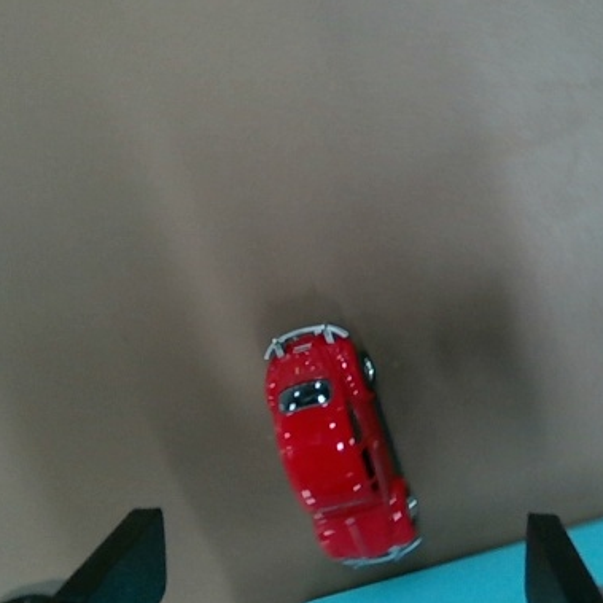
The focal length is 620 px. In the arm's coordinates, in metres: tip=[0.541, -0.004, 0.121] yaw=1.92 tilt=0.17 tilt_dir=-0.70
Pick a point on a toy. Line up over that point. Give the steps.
Toy: at (336, 452)
Spot straight below the gripper: (404, 384)
Gap right in the image ≈ -0.022 m
Gap up in the image ≈ -0.014 m
Image right, in the arm's axes = (cos(yaw), sin(yaw)) = (cos(1.92), sin(1.92)) = (-0.342, 0.940)
Image up, in the arm's axes = (-sin(yaw), cos(yaw)) = (-0.940, -0.342)
Move = gap right × image right + gap up × image up = -0.022 × (-0.342, 0.940) + (-0.014) × (-0.940, -0.342) = (0.021, -0.016) m
New position = tip + move = (0.541, -0.004) + (0.021, -0.016) = (0.562, -0.020) m
Distance to move = √(0.021² + (-0.016)²) = 0.026 m
Lined up to begin with (within 0.02 m)? 0.026 ≥ 0.02, so no
